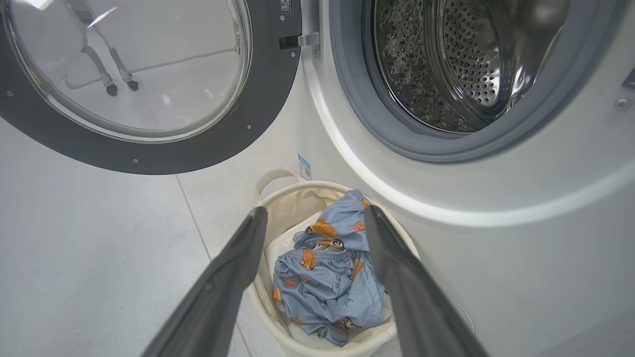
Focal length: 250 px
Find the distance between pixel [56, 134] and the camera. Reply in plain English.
From where the picture was taken, pixel [56, 134] is about 35.7 centimeters away.
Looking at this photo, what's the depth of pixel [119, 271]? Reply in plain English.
The z-distance from the camera to pixel [119, 271] is 60.0 centimeters.
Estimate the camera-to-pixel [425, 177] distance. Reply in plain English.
In camera coordinates, pixel [425, 177] has a depth of 36.4 centimeters.
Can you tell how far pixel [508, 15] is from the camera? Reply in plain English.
Pixel [508, 15] is at a depth of 45.7 centimeters.
